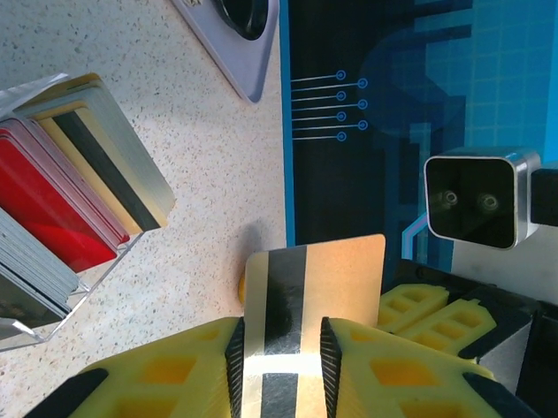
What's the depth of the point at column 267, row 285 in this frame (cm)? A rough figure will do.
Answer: Approx. 9 centimeters.
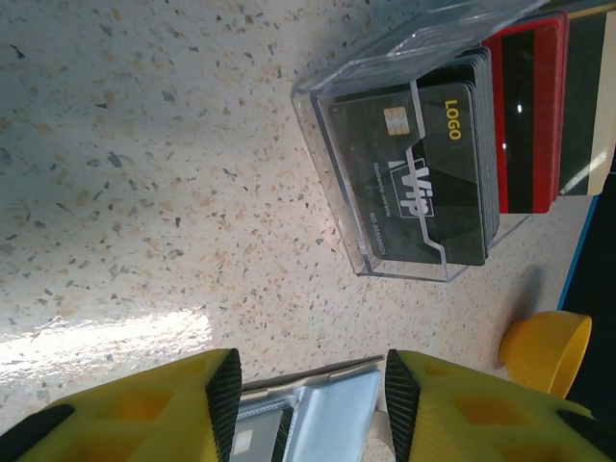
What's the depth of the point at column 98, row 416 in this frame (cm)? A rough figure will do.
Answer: Approx. 6 centimeters.
